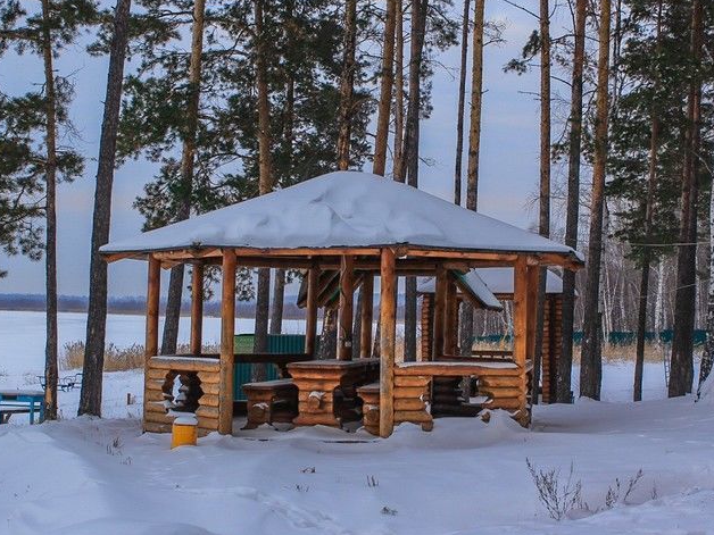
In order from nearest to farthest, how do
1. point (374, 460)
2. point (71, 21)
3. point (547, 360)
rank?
1. point (374, 460)
2. point (71, 21)
3. point (547, 360)

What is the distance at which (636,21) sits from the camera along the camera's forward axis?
21072 millimetres

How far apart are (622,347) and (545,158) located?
94.9 feet

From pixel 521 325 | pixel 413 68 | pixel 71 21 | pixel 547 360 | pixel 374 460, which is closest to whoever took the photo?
pixel 374 460

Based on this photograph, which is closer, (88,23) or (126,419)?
(126,419)

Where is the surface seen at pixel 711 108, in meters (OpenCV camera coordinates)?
(8.72, -3.92, 21.72)

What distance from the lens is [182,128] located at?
16212mm

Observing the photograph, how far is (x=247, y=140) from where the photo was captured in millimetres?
19152

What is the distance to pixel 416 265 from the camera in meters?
15.1

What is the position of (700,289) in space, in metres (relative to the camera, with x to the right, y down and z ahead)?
(19.46, 1.23, 50.01)

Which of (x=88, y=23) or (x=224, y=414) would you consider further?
(x=88, y=23)

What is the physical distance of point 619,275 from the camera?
57.1 metres

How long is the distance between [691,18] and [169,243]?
1436 cm

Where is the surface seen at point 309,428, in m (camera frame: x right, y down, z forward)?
(-0.60, 2.07, 11.54)

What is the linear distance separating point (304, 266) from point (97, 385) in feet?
12.7

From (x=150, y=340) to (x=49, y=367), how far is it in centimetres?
611

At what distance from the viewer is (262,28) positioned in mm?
18103

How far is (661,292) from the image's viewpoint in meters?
38.5

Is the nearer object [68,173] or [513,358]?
[513,358]

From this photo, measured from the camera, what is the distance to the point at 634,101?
54.7 ft

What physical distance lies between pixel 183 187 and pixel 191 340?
11.0 feet

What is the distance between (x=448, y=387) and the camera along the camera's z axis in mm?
13490

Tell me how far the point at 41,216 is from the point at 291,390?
30.5 ft
